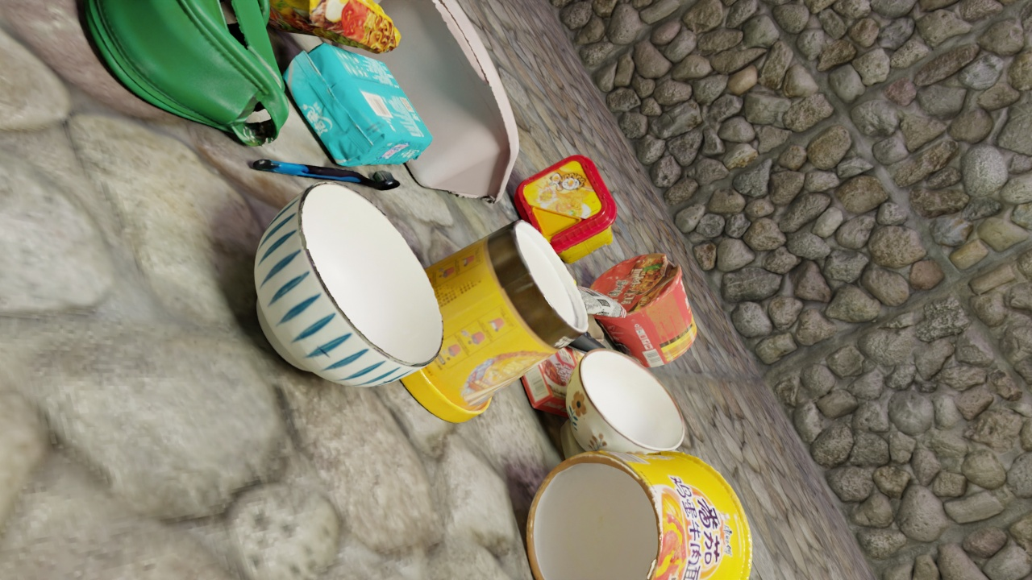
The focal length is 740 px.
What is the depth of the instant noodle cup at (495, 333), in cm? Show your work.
Edges: (402, 382), (560, 258)
Real span across the view ≈ 14.5 cm
Apparent span = √((560 − 402)² + (382 − 258)²) = 201 px
Distance from the camera = focal length × real span ÷ apparent span = 740 × 14.5 ÷ 201 = 53.4 cm
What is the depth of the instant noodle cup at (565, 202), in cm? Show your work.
Edges: (545, 168), (591, 253)
Real span across the view ≈ 12.9 cm
Apparent span = √((591 − 545)² + (253 − 168)²) = 97 px
Distance from the camera = focal length × real span ÷ apparent span = 740 × 12.9 ÷ 97 = 98.4 cm
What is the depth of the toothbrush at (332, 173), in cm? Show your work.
Edges: (251, 168), (398, 182)
Real span across the view ≈ 11.2 cm
Apparent span = √((398 − 251)² + (182 − 168)²) = 148 px
Distance from the camera = focal length × real span ÷ apparent span = 740 × 11.2 ÷ 148 = 56.0 cm
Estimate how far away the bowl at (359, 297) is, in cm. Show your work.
Edges: (341, 184), (341, 385)
Real span across the view ≈ 11.3 cm
Apparent span = 385 − 184 = 201 px
Distance from the camera = focal length × real span ÷ apparent span = 740 × 11.3 ÷ 201 = 41.6 cm
